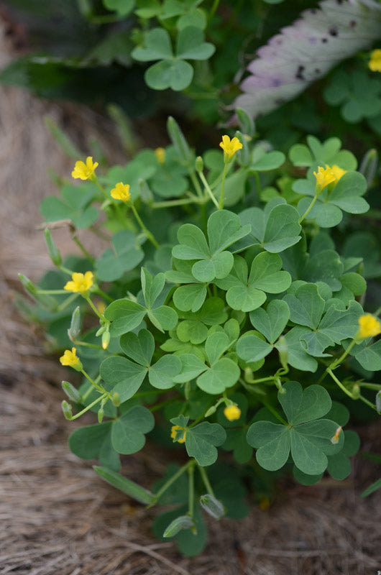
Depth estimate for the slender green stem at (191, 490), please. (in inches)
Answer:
Roughly 8.2 in.
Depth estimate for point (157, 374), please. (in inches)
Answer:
Roughly 7.4 in.
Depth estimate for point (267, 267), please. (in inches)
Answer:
Roughly 7.7 in.
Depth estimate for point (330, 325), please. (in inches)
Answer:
Roughly 7.5 in.
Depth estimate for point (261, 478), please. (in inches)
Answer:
Roughly 9.7 in.
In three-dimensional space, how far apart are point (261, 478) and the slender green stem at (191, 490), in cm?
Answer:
Roughly 4.5 cm.
